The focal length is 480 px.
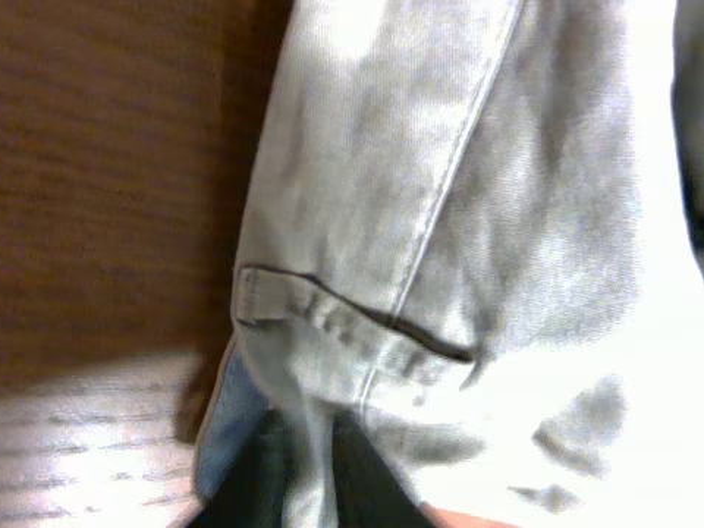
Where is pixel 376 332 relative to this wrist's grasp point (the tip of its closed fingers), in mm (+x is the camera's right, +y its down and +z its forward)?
(14, -20, 6)

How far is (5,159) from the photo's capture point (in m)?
0.08

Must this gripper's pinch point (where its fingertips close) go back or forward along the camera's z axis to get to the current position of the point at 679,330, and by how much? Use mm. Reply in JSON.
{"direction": "forward", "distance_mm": 18}

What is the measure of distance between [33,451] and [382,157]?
0.09 meters

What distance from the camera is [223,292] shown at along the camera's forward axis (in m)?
0.11

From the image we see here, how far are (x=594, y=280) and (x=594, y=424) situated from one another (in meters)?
0.04

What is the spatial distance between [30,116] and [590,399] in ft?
0.43

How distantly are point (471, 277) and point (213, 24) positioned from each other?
7.4cm

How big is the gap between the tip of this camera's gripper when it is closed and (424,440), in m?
0.03

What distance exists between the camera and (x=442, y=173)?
0.327ft

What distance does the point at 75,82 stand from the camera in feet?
0.26

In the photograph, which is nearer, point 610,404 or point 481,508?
point 610,404

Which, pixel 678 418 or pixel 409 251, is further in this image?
pixel 678 418

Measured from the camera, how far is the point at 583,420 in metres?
0.12

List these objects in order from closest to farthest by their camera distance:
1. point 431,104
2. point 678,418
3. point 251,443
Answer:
1. point 251,443
2. point 431,104
3. point 678,418

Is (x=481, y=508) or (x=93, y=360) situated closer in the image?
(x=93, y=360)

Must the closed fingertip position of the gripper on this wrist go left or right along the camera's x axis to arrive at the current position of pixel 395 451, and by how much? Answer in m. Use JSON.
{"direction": "right", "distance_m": 0.019}

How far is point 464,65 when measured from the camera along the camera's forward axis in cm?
9.7

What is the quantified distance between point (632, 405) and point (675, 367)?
1.3cm

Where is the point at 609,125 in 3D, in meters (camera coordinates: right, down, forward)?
(0.052, -0.028, 0.101)

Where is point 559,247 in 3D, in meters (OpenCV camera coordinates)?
(0.043, -0.003, 0.102)

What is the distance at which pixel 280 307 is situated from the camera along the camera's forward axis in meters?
0.10

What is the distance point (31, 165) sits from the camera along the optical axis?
78 mm

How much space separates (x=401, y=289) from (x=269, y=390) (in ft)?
0.12

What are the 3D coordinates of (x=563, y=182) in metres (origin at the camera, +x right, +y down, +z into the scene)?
(0.043, -0.017, 0.102)

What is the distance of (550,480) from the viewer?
127 mm

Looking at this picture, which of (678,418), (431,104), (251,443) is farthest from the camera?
(678,418)
